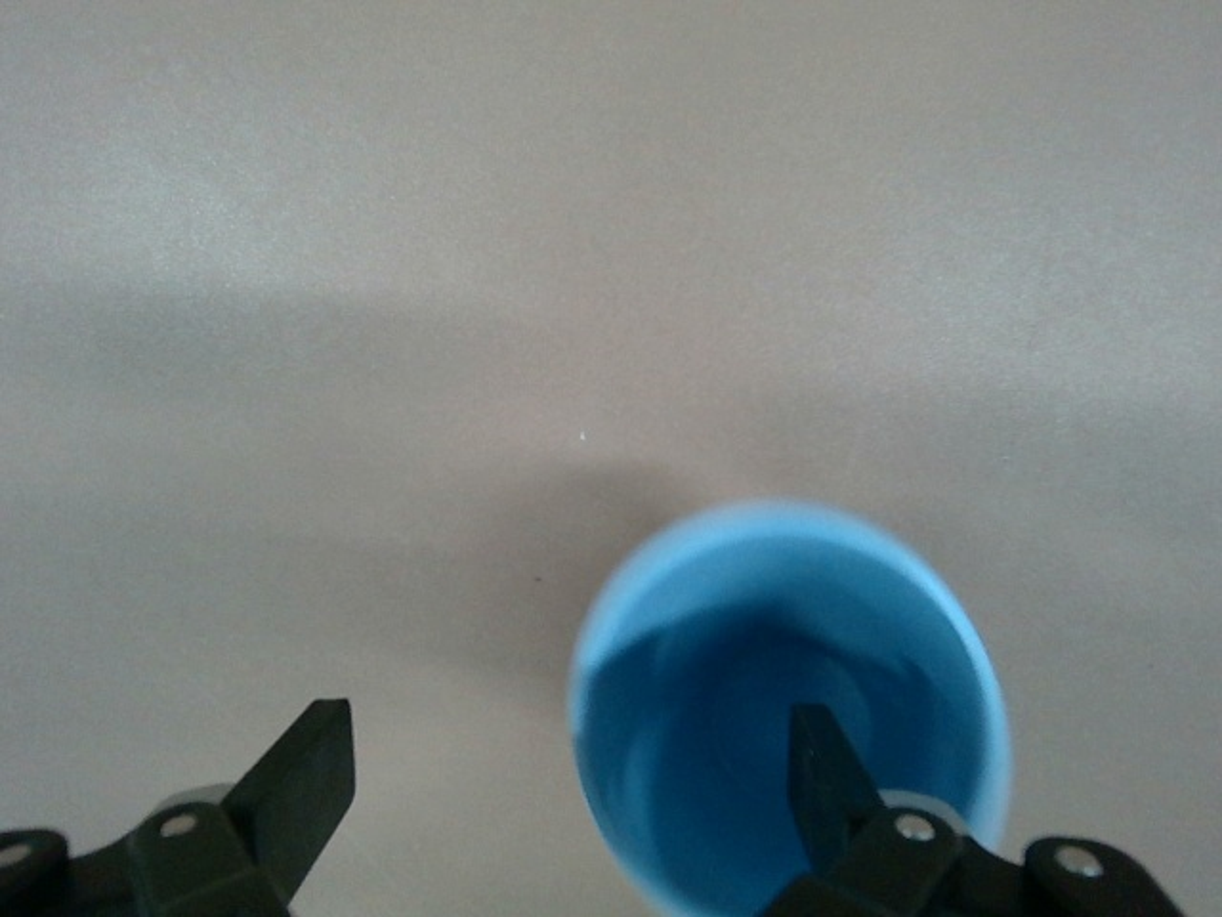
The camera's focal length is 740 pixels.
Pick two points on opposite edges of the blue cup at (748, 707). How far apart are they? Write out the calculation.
Real span ≈ 8.9 cm
Opposite edges: (578, 756), (980, 641)
Span in the image = √((980 − 578)² + (756 − 641)²) = 418 px
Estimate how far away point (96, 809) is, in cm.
23.5
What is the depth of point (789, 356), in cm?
20.8
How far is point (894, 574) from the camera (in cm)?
16.1
